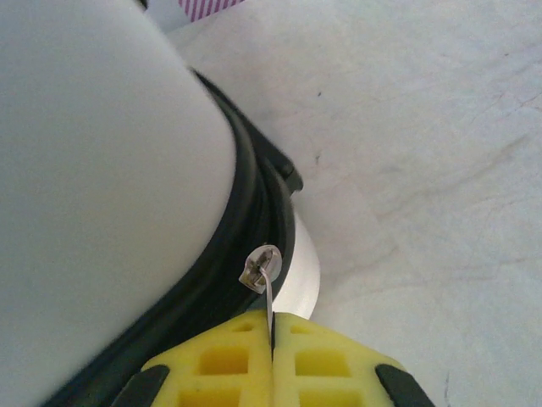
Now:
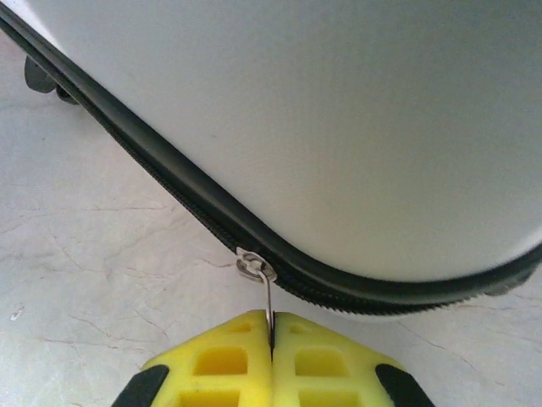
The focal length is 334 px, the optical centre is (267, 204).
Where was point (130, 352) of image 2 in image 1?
out of view
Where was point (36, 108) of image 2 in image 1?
out of view
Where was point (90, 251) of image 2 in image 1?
out of view
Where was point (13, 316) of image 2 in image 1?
out of view
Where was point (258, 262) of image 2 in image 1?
moved
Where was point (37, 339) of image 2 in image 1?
out of view
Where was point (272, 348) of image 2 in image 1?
on the gripper
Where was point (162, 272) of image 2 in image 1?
out of view
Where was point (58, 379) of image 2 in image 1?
out of view
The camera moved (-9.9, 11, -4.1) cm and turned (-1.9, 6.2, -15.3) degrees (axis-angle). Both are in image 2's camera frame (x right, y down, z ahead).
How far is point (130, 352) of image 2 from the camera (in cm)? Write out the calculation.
Same point in image 1: out of view, so can't triangulate
Estimated depth: about 20.5 cm
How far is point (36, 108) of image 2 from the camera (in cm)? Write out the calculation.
Same point in image 1: out of view, so can't triangulate
Estimated depth: about 35.7 cm
